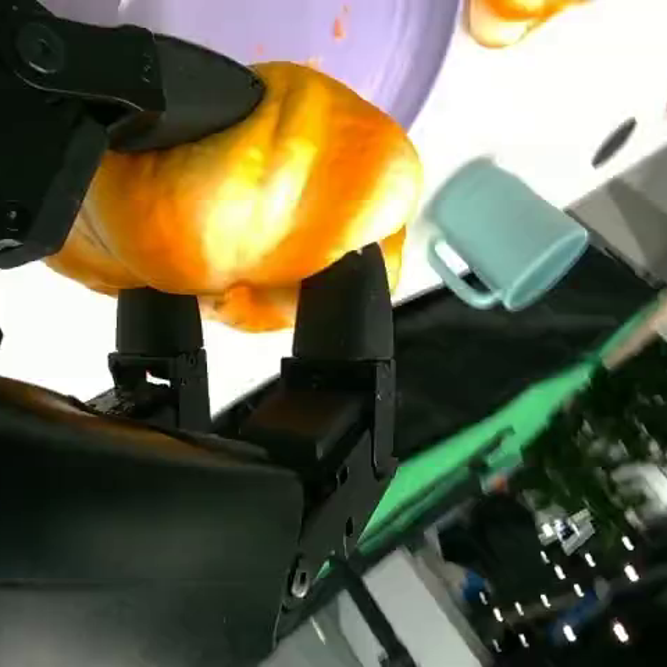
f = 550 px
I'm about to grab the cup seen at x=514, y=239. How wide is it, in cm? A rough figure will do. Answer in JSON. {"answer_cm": 12}
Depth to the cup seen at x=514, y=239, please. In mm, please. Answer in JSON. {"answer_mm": 388}
